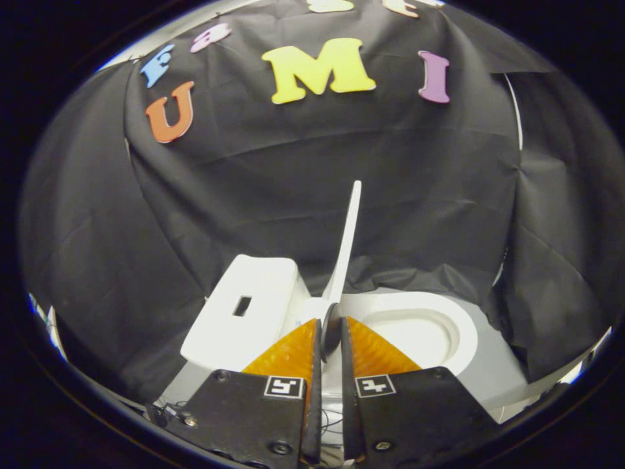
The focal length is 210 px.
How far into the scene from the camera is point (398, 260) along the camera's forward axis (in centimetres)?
115.2

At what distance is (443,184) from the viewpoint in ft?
2.636

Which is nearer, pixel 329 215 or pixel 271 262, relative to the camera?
pixel 271 262

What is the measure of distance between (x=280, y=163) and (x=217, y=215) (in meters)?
0.529

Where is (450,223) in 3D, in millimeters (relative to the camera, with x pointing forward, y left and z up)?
(906, -704, 67)

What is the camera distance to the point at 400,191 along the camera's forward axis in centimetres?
88.1

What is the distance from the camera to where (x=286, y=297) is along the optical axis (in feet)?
1.466

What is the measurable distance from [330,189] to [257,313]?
0.702 metres

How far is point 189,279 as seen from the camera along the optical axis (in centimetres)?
129.5

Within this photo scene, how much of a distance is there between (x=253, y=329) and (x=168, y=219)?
1146 millimetres

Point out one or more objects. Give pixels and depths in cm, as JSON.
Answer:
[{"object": "open seat", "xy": [463, 332], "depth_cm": 38.5}, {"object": "tank", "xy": [249, 307], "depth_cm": 41.5}]

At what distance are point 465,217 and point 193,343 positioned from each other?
1.190 m

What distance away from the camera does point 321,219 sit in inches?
40.90

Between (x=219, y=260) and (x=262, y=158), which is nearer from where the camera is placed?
(x=262, y=158)

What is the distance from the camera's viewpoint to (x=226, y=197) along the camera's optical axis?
1.029 meters

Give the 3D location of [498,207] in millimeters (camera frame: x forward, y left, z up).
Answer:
(712, -900, 160)

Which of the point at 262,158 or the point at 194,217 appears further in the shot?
the point at 194,217

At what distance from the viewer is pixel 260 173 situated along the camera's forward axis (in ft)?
3.009
